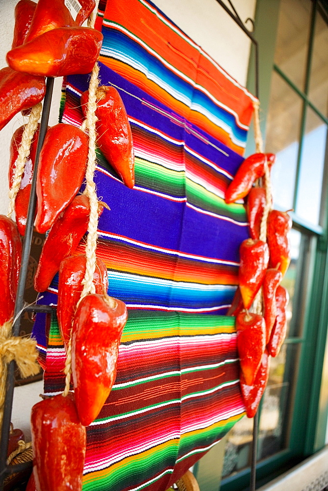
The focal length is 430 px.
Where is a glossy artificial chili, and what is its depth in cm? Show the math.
Location: (95, 351)
Endpoints: (86, 425), (103, 295)
Size in the image = sqrt((103 - 86)**2 + (425 - 295)**2) = 131 px
Physical size ~ 13.5 cm
Depth = focal length * physical size / size in the image = 430 * 13.5 / 131 = 44.3 cm
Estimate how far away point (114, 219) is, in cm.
59.6
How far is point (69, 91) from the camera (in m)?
0.54
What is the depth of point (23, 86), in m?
0.46
